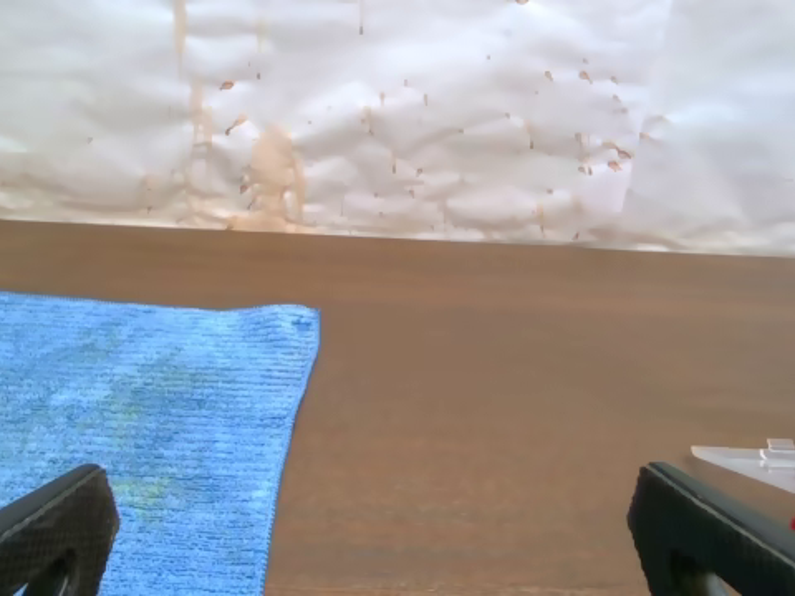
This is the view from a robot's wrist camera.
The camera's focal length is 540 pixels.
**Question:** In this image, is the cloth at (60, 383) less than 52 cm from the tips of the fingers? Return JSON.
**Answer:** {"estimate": true}

